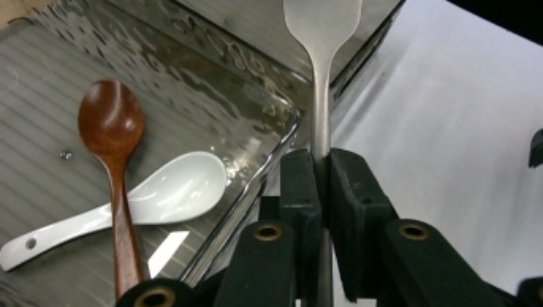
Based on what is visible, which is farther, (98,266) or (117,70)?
(117,70)

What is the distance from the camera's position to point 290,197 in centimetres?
8.1

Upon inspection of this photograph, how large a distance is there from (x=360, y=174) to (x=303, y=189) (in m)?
0.016

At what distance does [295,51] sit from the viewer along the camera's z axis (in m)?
0.316

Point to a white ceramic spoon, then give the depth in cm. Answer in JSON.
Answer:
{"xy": [154, 201], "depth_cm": 21.8}

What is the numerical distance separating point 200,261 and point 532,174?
292mm

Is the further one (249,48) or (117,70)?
(117,70)

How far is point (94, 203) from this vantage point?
8.98 inches

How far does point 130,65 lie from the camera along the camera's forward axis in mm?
260

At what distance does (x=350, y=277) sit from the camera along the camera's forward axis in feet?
0.247

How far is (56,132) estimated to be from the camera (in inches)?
9.83

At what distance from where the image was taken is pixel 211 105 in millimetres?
245

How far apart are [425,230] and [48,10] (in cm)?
30.9

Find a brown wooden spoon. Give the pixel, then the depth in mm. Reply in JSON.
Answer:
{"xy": [111, 133], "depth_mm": 233}

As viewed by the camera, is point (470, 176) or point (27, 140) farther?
point (470, 176)

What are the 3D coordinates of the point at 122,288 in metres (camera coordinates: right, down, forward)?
(-0.080, 0.074, 0.190)

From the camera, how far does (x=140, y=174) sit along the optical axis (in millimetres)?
242

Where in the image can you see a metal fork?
[320,11]

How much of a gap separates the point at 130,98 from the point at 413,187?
0.731 ft

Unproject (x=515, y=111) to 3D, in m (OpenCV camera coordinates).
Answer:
(0.236, -0.041, 0.317)
